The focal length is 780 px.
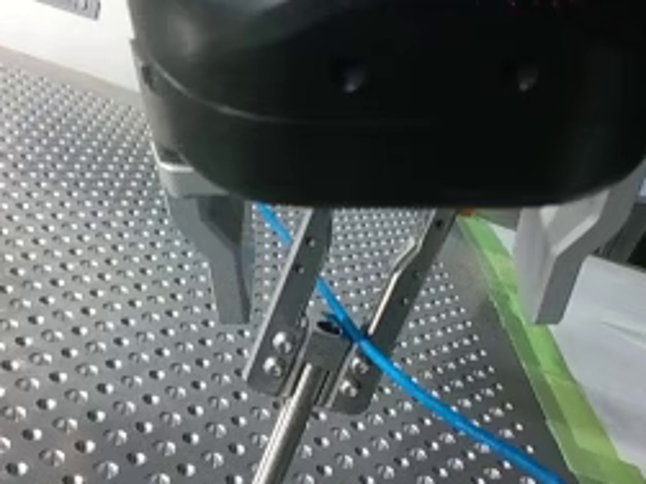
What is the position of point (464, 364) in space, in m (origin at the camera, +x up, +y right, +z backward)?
(-0.076, 0.088, -0.485)

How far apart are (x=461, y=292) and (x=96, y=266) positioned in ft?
0.93

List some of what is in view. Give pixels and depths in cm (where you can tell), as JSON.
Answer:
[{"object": "blue cable", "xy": [446, 418]}, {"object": "forked metal clip", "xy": [286, 323], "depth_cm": 18.1}, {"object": "thin post", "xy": [271, 462], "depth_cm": 19.7}]

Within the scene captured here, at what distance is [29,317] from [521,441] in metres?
0.26

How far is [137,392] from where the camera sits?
0.34m

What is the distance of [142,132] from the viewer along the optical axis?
68.2 centimetres

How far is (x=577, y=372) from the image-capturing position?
0.54 metres

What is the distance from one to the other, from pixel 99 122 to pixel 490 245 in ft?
1.21

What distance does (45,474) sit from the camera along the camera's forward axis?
0.28 meters

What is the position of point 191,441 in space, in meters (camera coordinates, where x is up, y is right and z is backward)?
(-0.085, -0.056, -0.332)

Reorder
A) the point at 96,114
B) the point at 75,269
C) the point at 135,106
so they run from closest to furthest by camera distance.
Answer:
the point at 75,269
the point at 96,114
the point at 135,106

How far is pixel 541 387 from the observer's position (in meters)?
0.49

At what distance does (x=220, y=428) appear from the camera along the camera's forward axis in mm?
343

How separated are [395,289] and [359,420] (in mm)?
220

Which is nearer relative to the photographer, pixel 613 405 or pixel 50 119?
pixel 613 405

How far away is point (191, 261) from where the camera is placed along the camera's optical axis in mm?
484

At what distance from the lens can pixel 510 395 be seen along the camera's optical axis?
0.47 m

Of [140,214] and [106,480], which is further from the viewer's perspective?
[140,214]
